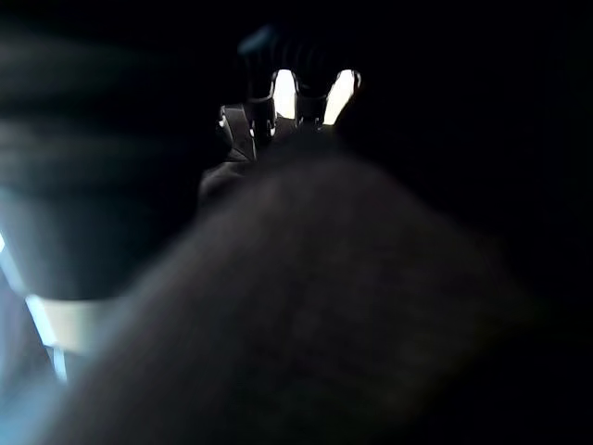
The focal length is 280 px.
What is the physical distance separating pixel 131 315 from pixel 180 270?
0.014m

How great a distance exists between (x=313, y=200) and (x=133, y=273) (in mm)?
52

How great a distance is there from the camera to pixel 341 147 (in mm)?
72

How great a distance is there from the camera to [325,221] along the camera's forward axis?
0.216 ft

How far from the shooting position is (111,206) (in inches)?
3.48

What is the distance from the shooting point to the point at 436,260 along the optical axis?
6.2cm

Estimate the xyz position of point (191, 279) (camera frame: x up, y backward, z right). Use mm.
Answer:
(-10, -63, -22)

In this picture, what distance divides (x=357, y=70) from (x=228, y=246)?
4.9cm

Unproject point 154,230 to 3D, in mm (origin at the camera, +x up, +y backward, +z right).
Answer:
(1, -74, -35)

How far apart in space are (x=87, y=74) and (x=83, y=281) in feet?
0.173

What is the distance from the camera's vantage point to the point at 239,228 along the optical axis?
0.068 m

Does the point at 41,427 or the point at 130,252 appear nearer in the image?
the point at 41,427

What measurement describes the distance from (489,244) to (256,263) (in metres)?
0.052

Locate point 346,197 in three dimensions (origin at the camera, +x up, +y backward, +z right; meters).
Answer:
(0.009, -0.068, 0.014)

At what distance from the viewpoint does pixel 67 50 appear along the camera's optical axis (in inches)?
2.54

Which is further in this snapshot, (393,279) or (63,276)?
(63,276)

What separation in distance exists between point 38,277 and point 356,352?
3.91 inches

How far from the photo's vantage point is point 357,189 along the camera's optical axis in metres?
0.068

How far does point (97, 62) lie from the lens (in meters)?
0.065

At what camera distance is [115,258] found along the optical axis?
0.241 ft
